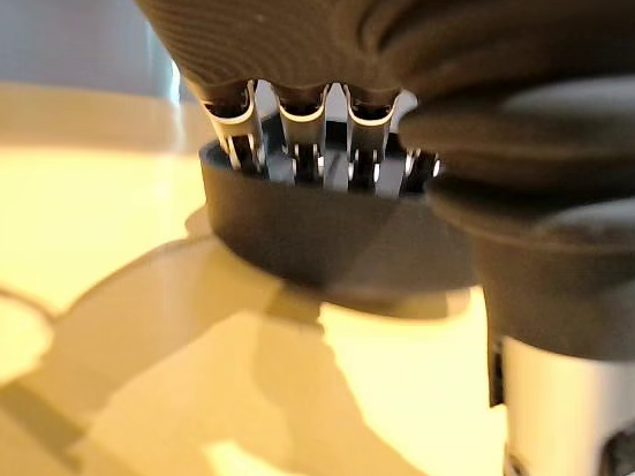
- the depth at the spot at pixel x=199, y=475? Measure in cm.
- 6.4 centimeters
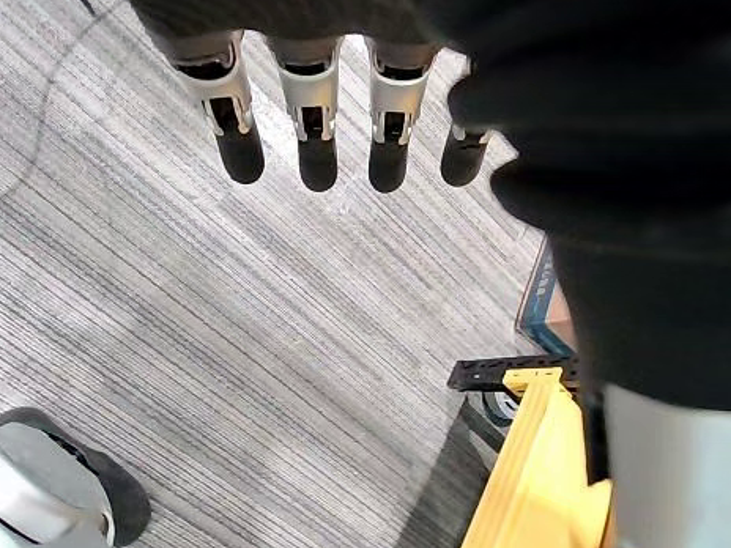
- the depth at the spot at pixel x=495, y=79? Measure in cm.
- 5.6 centimeters
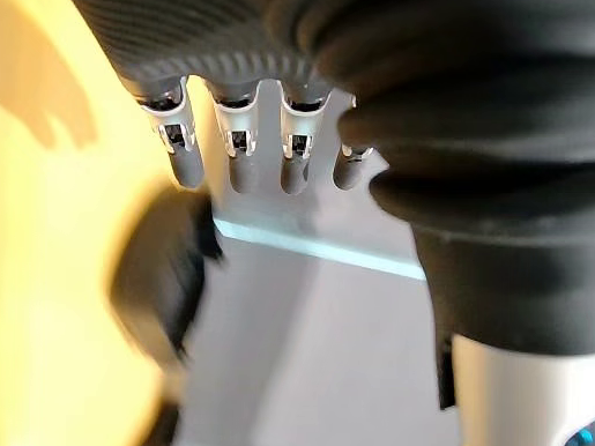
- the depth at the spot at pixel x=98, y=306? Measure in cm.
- 22.7 centimeters
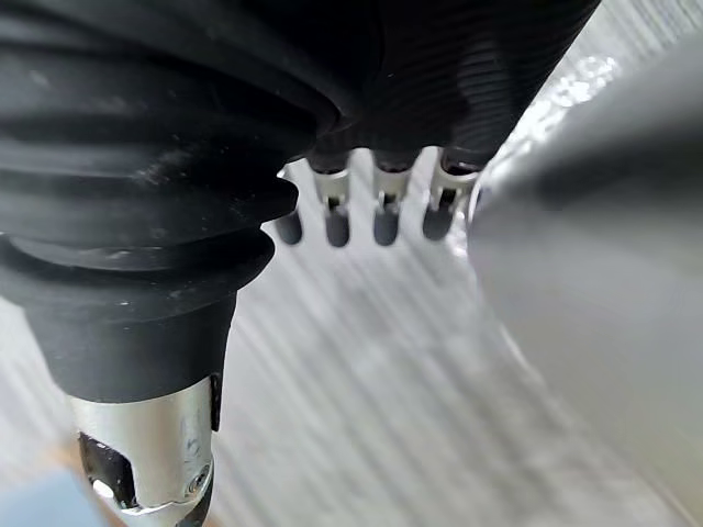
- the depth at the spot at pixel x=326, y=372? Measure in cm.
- 69.5 centimeters
